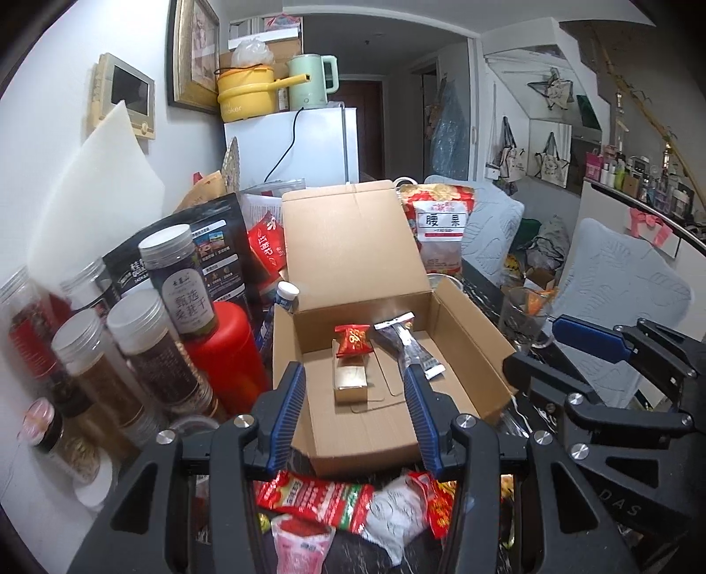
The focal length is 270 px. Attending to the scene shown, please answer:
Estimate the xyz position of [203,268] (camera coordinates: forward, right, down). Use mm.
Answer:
(336, -206, -42)

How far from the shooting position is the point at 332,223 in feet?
1.552

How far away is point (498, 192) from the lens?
0.713 metres

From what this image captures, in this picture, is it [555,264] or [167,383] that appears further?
[555,264]

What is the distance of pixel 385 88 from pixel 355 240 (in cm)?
373.2

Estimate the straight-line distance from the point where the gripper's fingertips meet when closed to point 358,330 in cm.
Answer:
26.3

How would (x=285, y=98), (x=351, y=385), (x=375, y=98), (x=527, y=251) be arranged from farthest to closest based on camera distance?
(x=375, y=98)
(x=527, y=251)
(x=285, y=98)
(x=351, y=385)

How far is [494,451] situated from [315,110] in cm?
108.3

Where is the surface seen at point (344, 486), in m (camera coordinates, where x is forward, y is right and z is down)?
(0.239, -0.008, 0.200)

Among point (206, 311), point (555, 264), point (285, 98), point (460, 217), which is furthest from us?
point (555, 264)

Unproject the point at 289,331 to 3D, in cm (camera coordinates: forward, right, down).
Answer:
(36.2, -8.5, 4.4)

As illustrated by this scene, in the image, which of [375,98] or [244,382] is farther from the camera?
[375,98]

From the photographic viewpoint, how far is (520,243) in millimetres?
1872

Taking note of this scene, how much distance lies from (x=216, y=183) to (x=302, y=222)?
17.6cm

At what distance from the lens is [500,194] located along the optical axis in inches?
27.64

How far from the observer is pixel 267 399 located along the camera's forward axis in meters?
0.096

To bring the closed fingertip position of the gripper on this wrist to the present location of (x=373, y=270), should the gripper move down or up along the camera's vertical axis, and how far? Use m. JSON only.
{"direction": "up", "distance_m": 0.081}

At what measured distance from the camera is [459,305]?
37.8 centimetres

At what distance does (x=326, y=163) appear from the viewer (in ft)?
3.135

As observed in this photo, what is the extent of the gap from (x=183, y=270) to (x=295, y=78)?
2.769ft

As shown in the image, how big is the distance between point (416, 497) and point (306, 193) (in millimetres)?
519

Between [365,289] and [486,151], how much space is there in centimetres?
190.2

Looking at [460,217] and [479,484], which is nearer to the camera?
[479,484]

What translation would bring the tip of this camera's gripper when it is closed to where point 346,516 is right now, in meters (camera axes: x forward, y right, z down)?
(0.076, -0.005, 0.183)

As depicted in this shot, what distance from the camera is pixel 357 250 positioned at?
17.95 inches

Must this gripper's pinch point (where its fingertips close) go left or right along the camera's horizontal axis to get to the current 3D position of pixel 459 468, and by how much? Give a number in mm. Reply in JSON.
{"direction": "right", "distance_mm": 31}

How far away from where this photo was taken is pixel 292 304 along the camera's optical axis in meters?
0.411
